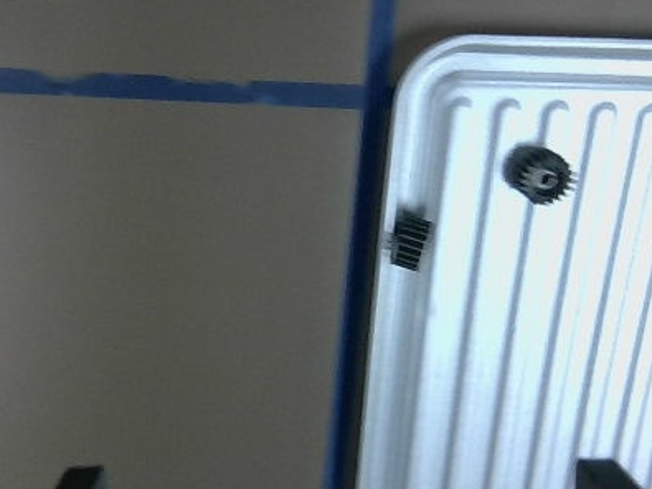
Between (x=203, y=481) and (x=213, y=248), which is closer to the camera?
(x=213, y=248)

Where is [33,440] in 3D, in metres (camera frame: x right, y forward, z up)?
(-0.135, 0.350, -0.090)

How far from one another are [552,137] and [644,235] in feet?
0.207

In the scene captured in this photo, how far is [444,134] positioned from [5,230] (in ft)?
0.612

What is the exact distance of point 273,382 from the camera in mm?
353

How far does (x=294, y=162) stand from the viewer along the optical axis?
31.6cm

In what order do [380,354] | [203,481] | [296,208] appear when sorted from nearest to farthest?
[296,208], [380,354], [203,481]

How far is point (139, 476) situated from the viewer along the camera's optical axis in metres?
0.363

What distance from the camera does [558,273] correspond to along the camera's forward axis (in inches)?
13.49

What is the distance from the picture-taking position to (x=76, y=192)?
1.021ft

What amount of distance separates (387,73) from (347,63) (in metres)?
0.016

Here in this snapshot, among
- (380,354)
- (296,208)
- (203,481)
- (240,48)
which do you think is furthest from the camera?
(203,481)

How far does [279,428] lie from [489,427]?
0.098m

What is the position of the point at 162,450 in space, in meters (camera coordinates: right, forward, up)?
(-0.077, 0.359, -0.096)

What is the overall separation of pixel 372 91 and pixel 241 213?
0.074 m

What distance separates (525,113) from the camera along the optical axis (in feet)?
1.030

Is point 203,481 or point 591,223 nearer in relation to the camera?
point 591,223

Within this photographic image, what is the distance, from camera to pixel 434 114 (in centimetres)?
31.0

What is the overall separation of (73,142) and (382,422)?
186 millimetres

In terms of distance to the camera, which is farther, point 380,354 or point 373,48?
point 380,354

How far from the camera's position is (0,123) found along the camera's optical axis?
29.8 cm

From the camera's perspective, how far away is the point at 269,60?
299mm

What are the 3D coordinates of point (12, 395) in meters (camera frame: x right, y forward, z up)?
(-0.141, 0.341, -0.068)
